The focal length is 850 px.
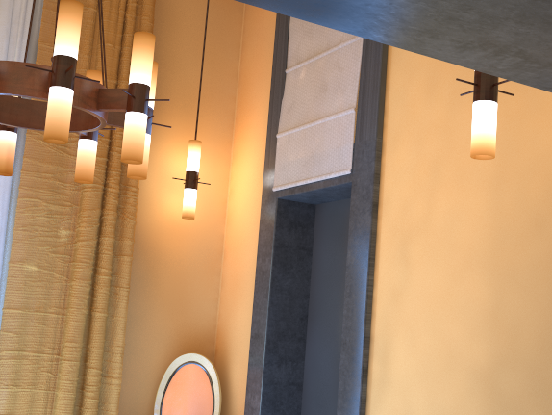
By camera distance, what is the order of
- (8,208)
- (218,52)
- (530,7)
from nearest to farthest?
(530,7)
(8,208)
(218,52)

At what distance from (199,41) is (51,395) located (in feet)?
8.58

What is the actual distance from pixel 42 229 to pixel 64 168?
414mm

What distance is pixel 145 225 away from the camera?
5.82m

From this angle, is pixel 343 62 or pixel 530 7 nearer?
pixel 530 7

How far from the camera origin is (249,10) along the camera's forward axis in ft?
20.5

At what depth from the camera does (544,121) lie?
3472mm

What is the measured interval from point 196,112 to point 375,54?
1837 millimetres

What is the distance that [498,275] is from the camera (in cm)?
359

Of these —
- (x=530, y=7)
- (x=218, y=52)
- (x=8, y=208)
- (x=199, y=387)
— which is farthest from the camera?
(x=218, y=52)

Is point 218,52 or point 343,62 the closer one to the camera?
point 343,62

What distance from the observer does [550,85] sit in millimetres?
2540

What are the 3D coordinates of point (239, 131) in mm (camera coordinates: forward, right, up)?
(6116, -255, 542)

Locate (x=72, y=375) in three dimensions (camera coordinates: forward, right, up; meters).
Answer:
(5.26, -1.24, -1.02)

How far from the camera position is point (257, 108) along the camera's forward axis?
592cm

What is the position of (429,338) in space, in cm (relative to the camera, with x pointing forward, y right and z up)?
(393, 71, -61)

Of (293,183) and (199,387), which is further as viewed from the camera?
(199,387)

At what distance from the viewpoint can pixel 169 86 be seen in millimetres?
5994

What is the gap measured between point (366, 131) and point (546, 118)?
1280mm

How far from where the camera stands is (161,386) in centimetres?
566

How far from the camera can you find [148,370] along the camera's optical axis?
18.8ft

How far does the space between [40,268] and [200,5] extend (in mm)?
2204

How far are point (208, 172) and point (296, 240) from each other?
1.00 m
